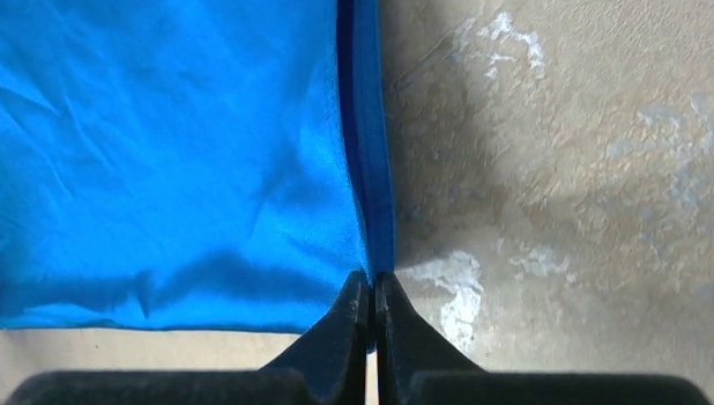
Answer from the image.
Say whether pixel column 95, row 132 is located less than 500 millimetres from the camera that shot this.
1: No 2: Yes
2
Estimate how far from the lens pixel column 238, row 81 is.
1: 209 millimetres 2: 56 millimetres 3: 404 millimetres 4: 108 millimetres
1
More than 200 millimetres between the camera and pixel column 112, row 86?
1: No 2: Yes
2
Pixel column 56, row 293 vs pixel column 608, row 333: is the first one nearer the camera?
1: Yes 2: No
2
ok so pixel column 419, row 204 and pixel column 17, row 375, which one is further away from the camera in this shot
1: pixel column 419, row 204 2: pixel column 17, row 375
2
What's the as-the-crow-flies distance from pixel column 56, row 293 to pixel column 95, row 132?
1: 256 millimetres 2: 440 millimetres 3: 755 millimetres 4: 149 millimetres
4
